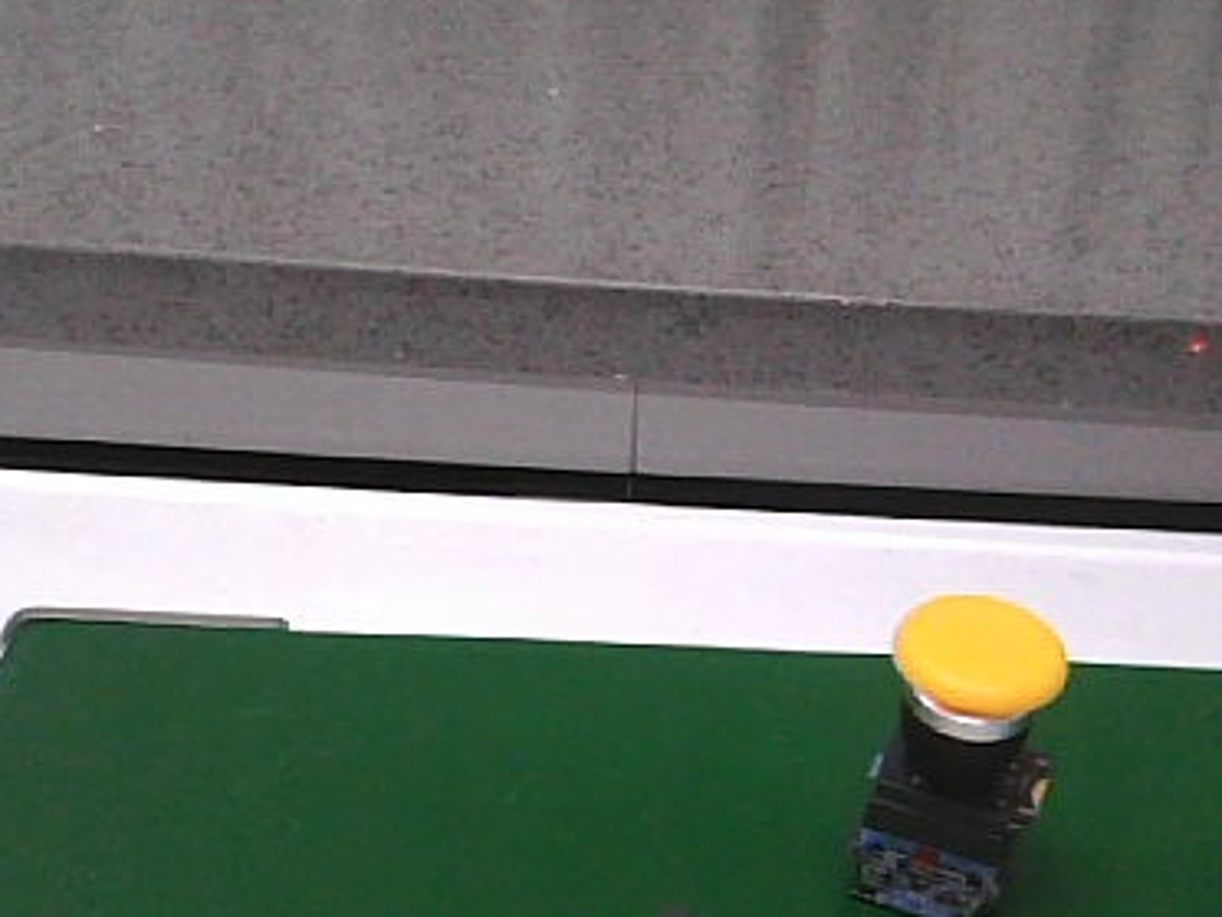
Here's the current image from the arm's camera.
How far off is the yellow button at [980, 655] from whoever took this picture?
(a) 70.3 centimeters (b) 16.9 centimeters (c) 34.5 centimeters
c
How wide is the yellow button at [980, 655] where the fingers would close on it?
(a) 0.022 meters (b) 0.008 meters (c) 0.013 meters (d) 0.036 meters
d
